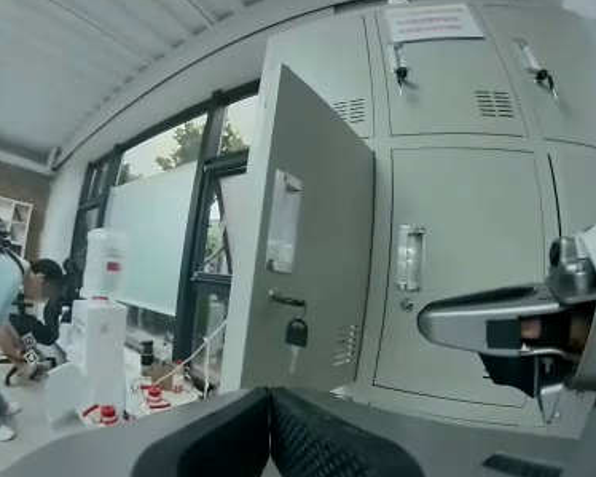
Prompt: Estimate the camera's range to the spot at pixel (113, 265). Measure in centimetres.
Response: 128.9

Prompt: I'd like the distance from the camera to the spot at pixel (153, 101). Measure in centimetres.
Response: 204.3

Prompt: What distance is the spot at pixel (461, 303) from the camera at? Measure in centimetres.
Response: 15.5

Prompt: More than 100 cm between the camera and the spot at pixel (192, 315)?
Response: yep

